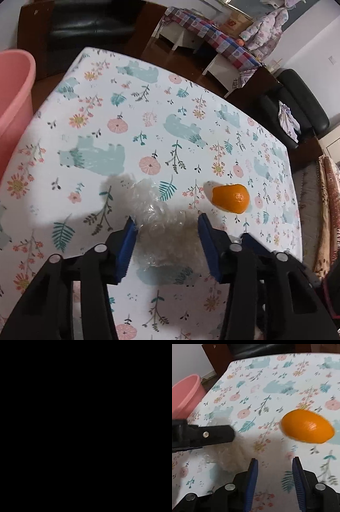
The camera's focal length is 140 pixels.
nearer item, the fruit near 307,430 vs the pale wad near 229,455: the fruit
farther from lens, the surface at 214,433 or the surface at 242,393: the surface at 242,393
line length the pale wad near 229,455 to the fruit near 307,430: 10.6 cm
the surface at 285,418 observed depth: 16.0 cm
